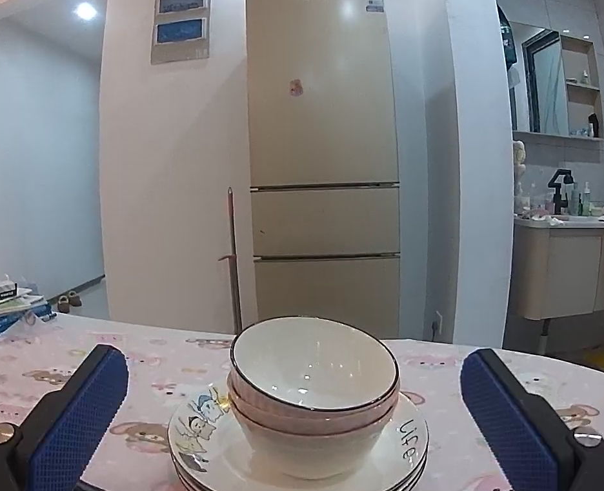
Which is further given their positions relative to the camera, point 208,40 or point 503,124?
point 208,40

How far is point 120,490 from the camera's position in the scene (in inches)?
9.84

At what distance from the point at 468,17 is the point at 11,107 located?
3166 mm

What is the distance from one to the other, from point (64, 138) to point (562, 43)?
12.966 feet

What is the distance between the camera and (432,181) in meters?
1.752

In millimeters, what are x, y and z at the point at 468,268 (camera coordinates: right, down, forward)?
(640, 89, 1429)

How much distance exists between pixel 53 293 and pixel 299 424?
356.6cm

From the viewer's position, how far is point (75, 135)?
10.734 feet

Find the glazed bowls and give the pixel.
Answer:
[315,400]

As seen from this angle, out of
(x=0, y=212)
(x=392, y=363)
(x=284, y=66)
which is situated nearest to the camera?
(x=392, y=363)

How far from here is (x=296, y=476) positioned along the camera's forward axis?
241mm

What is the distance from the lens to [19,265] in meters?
2.574

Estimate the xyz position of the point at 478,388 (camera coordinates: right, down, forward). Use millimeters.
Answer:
(47, 38, 94)

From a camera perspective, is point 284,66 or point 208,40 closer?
point 284,66

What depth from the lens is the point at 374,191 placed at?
1.336 metres

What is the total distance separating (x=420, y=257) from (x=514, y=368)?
1.465 metres

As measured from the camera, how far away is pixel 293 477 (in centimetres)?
24.5

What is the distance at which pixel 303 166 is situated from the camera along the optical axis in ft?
4.389
